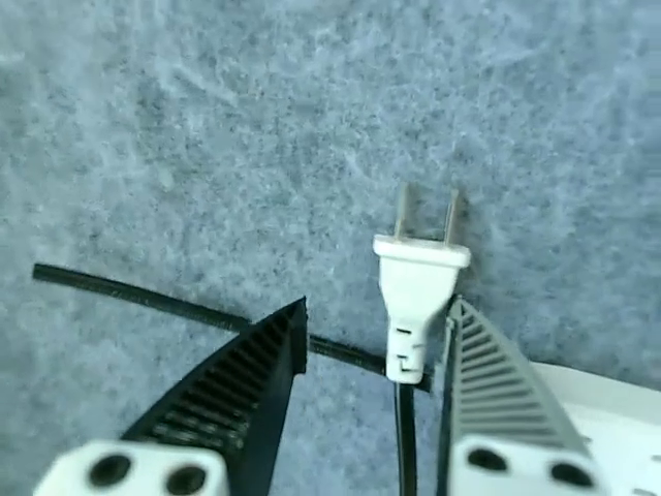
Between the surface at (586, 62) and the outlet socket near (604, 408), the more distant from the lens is the outlet socket near (604, 408).
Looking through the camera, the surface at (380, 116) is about 11.7 cm away.
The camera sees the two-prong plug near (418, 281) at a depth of 12.2 cm.
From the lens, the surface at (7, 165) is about 13.6 cm away.
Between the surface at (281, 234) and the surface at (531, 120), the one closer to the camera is the surface at (531, 120).
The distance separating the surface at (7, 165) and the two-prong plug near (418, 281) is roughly 12.2 cm.
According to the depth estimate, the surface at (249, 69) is 11.7 cm from the camera.
